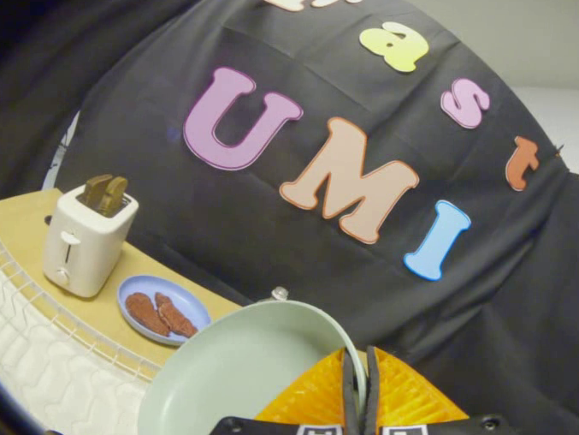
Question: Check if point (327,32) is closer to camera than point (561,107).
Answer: Yes.

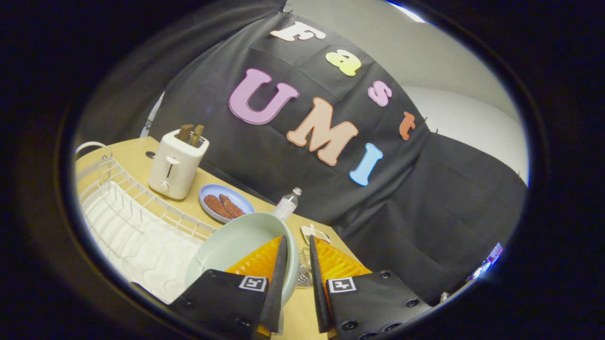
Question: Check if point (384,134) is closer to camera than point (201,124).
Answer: No.

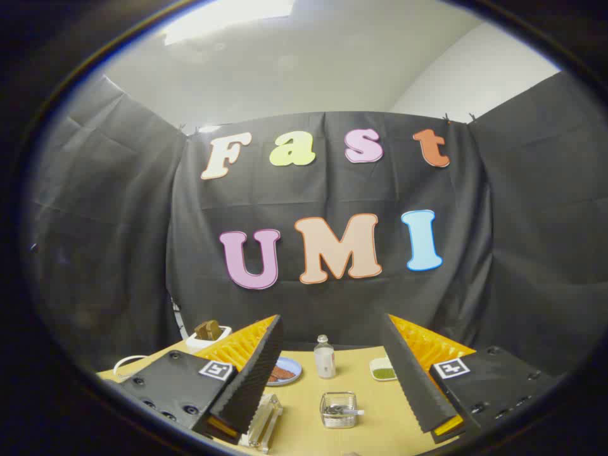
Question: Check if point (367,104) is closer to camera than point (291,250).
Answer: No.

